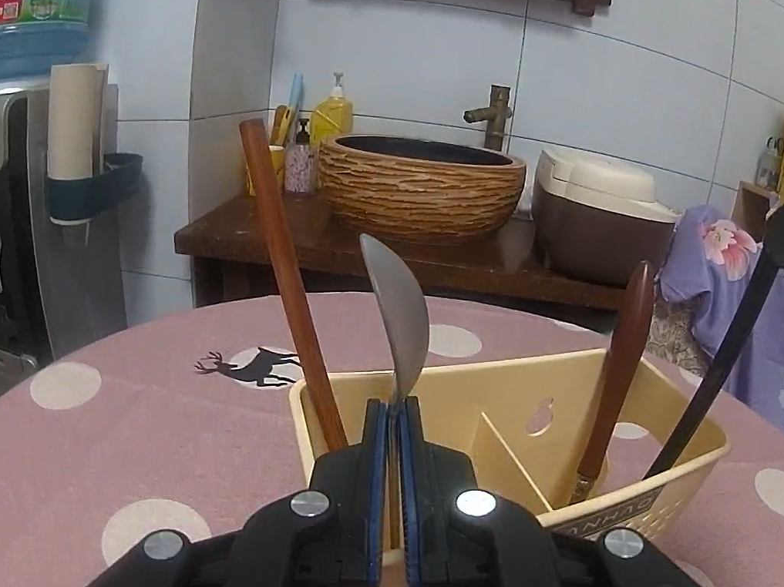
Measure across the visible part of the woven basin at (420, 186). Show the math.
Actual size ≈ 35.1 cm
Opposite edges: (315, 181), (516, 207)
Apparent size = √((516 − 315)² + (207 − 181)²) = 203 px
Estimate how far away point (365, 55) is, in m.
1.010
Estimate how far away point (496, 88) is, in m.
0.937
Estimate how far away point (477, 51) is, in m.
0.987
